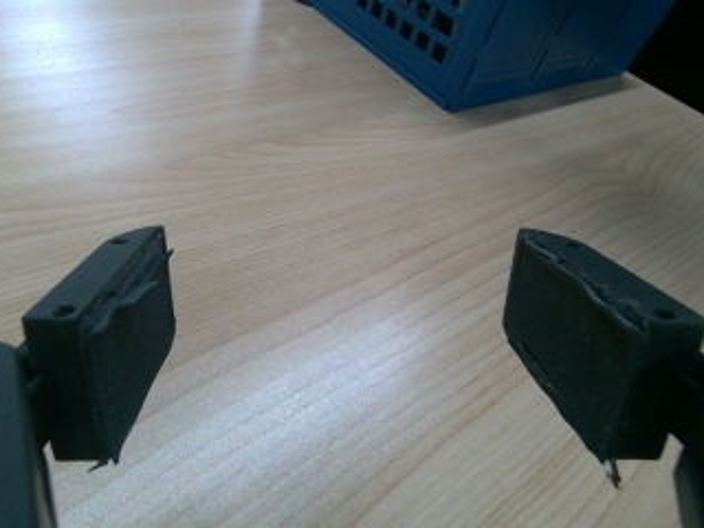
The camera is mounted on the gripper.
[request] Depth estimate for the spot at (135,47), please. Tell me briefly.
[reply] Estimated at 30.4 centimeters.
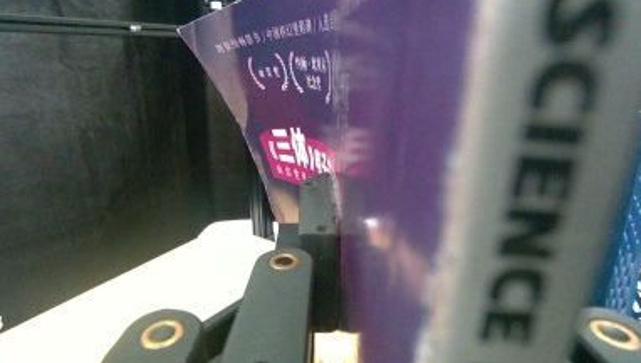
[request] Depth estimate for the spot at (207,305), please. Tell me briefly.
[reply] Estimated at 52.0 centimeters.
